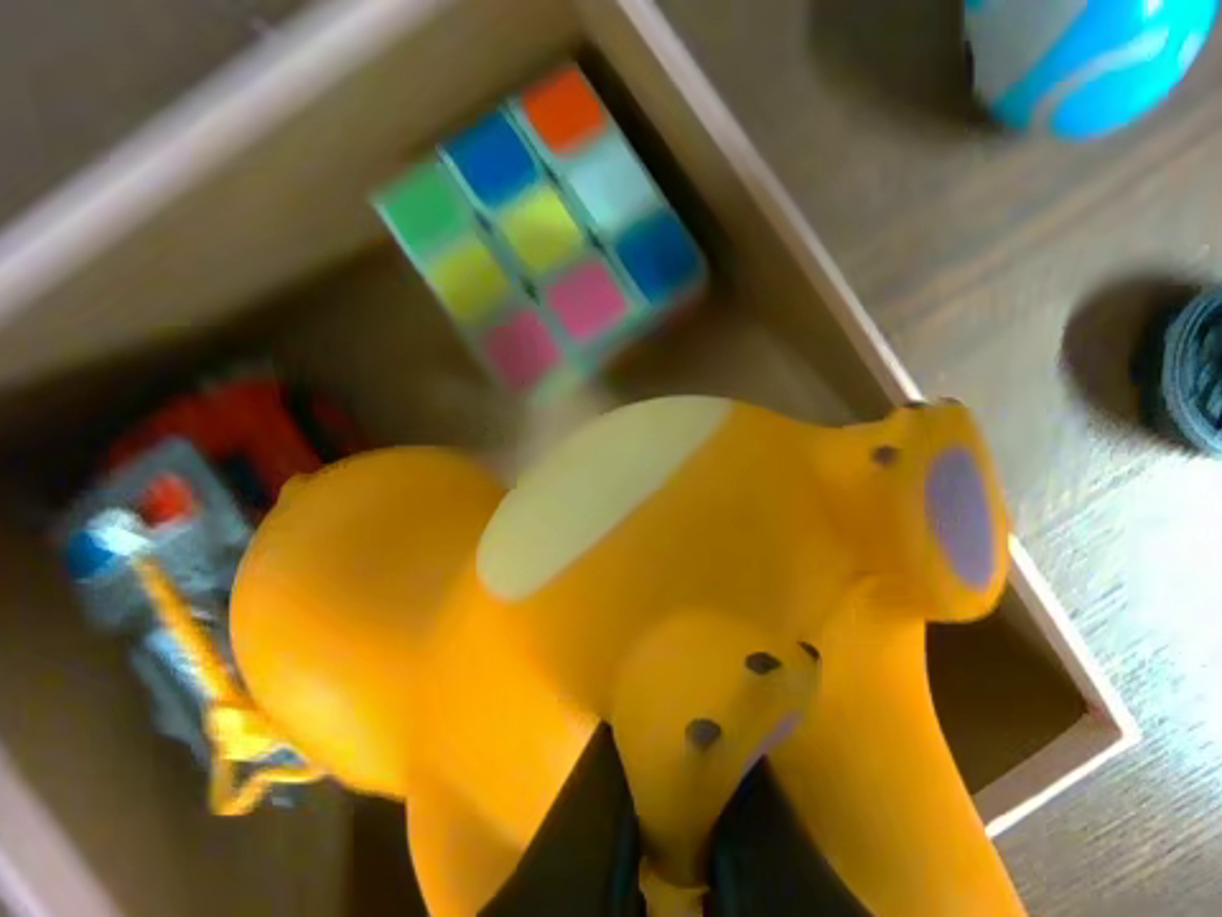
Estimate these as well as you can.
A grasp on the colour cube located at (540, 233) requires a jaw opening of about five centimetres.
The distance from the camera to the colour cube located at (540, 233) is nineteen centimetres.
